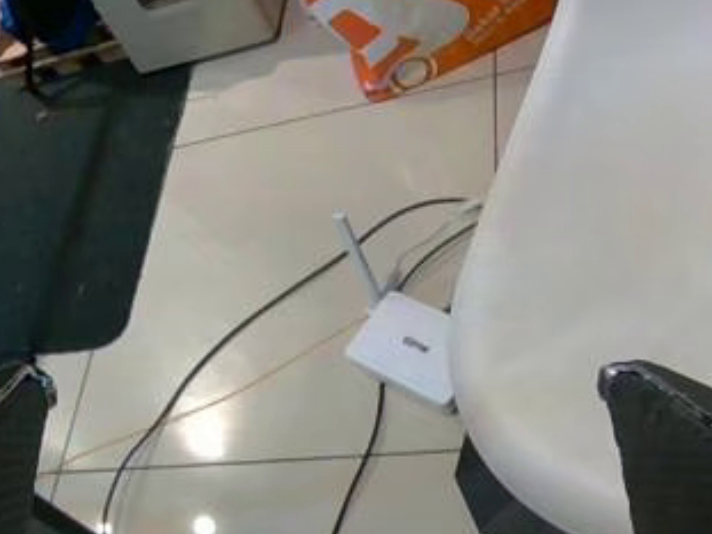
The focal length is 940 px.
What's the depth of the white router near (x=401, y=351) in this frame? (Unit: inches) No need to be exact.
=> 40 inches.
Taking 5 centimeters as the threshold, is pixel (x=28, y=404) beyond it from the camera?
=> Yes.
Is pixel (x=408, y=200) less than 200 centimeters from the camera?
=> Yes.
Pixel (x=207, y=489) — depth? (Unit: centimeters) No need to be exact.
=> 102 centimeters.
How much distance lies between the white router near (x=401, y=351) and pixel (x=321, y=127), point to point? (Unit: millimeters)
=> 394 millimeters.
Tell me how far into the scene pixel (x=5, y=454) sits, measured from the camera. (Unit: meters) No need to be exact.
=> 0.09 meters.
